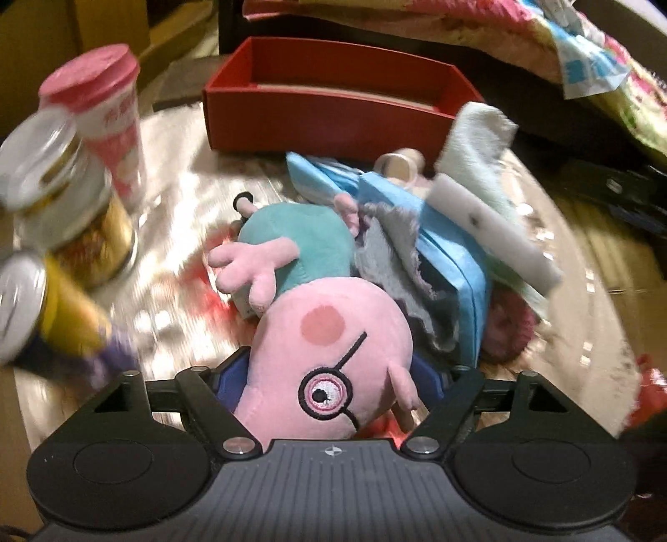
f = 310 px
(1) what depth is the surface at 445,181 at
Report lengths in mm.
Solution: ~167 millimetres.
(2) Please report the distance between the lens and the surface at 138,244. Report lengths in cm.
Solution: ~21.7 centimetres.
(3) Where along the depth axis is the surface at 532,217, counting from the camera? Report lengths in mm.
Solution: ~315 millimetres.
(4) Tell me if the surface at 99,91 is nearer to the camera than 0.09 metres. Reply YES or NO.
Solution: NO.
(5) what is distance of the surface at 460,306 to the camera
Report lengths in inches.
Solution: ~6.3 inches.
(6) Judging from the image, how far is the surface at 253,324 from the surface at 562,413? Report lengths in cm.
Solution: ~18.8 centimetres.
